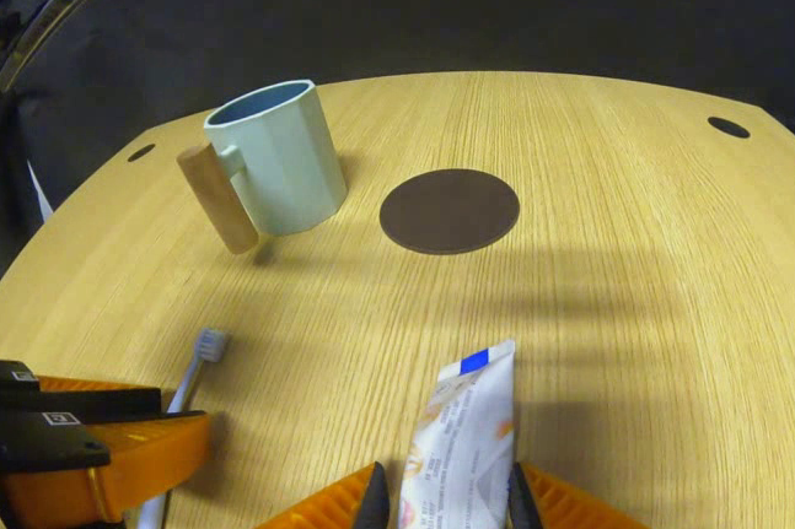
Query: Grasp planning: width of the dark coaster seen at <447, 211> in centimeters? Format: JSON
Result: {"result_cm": 9.1}
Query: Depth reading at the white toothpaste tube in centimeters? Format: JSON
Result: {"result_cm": 13.5}
